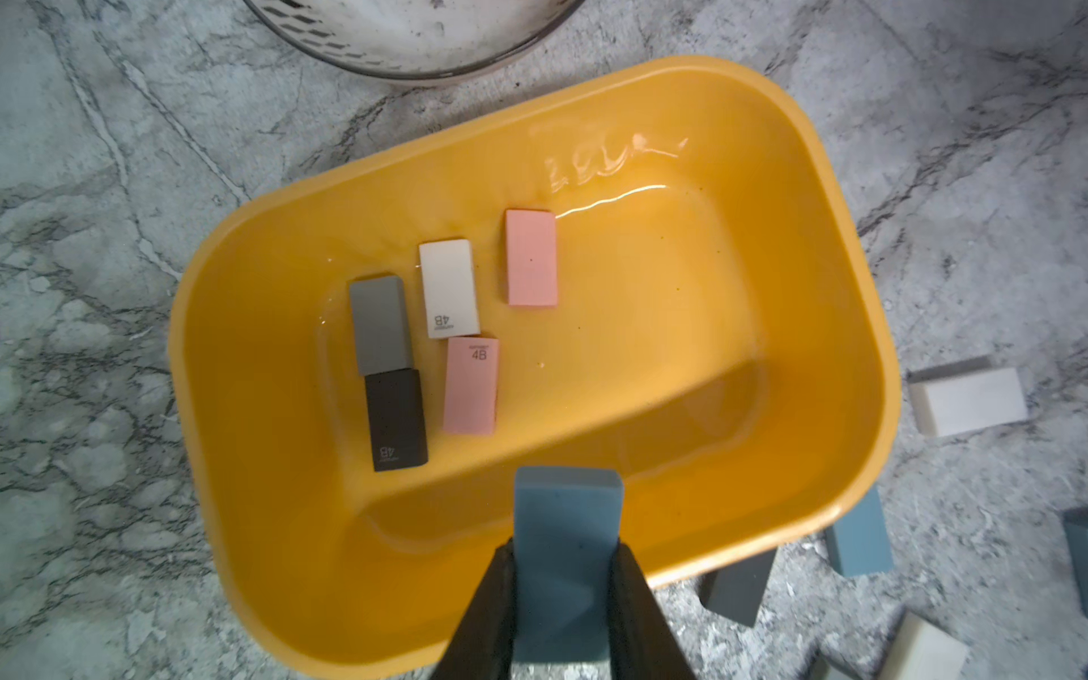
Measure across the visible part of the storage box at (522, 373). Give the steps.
Physical span ≈ 24.0 cm
Opposite edges: (194, 480), (866, 262)
Apparent span = √((866 − 194)² + (480 − 262)²) = 706 px
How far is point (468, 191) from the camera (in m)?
0.166
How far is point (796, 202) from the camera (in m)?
0.142
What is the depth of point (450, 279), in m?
0.184
